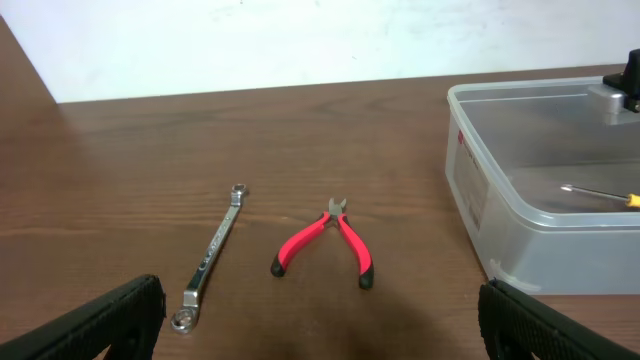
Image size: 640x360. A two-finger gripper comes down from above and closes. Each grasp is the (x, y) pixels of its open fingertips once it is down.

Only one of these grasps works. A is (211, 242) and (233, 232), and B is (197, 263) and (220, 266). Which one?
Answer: B

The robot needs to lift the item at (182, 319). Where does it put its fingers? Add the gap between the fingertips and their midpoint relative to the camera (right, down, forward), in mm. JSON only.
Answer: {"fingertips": [[201, 247], [232, 248]], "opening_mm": 32, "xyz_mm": [-101, 65, 314]}

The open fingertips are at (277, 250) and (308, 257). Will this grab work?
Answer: Yes

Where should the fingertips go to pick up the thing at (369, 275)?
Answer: [[304, 223], [311, 258]]

